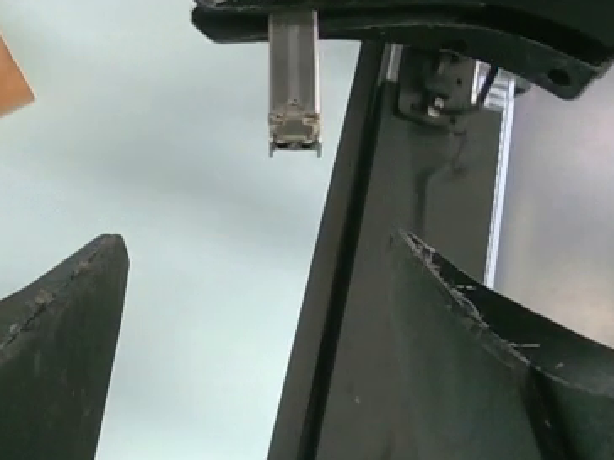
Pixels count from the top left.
Looking down the gripper's axis, the fingertips are behind the plug by 5.6 centimeters.
Relative to my fingers, the plug is on my right.
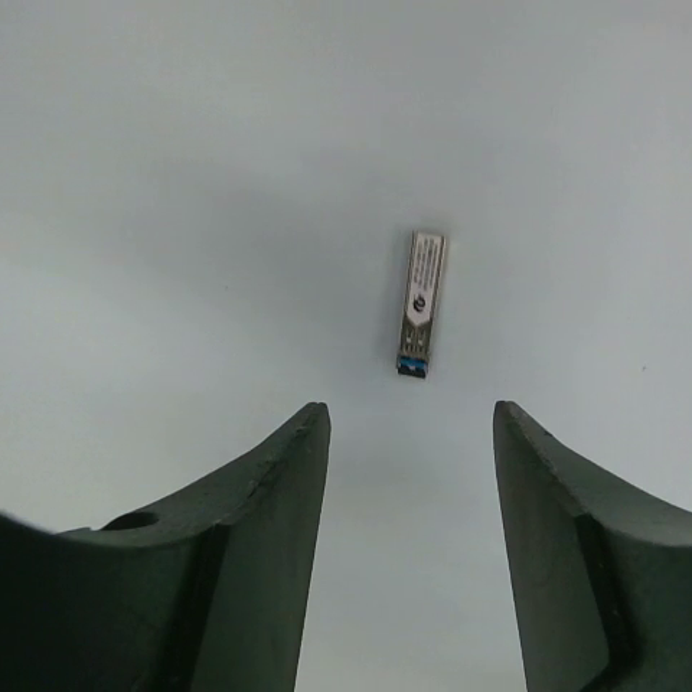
Looking down the gripper's axis, the fingertips are behind the plug at (421, 303) by 7.3 centimeters.
